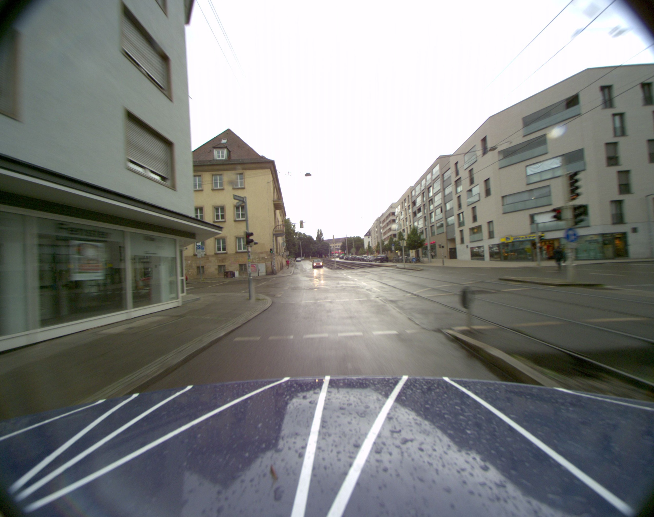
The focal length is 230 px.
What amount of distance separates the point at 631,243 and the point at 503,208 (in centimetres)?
1106

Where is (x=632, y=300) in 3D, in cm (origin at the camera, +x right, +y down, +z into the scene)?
(765, 99, 576)

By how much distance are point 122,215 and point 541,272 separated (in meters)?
18.2

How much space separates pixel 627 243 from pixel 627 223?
1903mm

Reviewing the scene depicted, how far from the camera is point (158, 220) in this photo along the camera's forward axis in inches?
242

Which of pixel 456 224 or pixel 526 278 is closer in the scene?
pixel 526 278

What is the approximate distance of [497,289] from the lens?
27.7 feet

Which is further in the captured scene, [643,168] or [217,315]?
[643,168]

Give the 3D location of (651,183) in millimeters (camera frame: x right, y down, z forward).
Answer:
(31291, -7528, 22230)

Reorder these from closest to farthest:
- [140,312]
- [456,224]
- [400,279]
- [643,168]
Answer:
[140,312] → [400,279] → [643,168] → [456,224]

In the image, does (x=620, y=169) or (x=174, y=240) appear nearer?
(x=174, y=240)

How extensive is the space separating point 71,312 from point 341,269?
21574 mm

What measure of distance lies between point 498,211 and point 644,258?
12.8m

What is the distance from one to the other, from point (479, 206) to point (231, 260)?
1368 inches

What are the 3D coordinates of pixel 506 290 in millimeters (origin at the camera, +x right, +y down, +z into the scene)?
(6248, 1016, 8041)

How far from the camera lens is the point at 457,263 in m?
25.6

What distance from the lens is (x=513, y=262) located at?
21.9 m

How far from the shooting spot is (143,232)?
6661mm

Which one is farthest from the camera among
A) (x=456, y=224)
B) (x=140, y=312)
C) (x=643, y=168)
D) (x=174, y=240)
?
(x=456, y=224)

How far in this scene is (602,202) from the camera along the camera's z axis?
2249cm

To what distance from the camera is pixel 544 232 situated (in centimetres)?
2563

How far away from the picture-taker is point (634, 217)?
22247 millimetres

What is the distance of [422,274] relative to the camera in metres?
15.5
